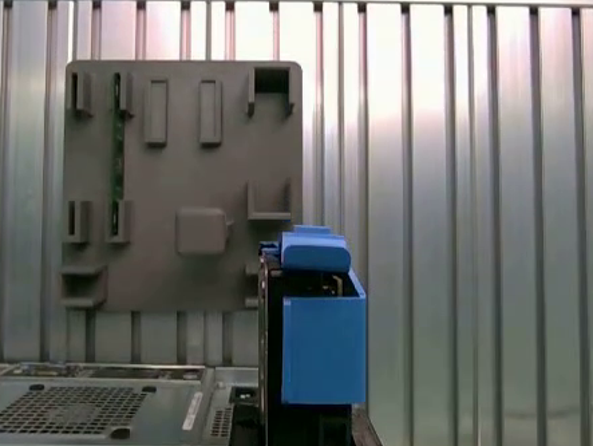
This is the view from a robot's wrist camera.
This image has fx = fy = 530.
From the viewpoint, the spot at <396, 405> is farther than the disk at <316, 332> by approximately 35.5 centimetres.
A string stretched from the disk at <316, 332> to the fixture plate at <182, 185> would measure 35.1 centimetres.
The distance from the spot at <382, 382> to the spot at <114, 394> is 22.9 centimetres.
